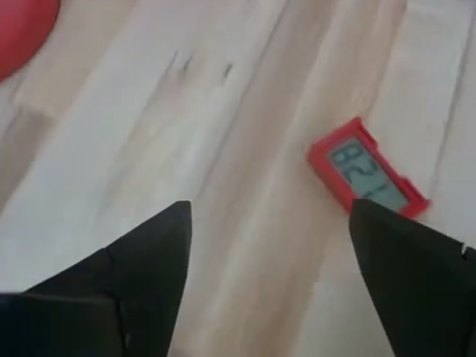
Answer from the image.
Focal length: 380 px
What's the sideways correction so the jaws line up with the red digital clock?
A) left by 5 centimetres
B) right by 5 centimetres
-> B
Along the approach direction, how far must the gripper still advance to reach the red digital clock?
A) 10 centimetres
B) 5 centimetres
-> A
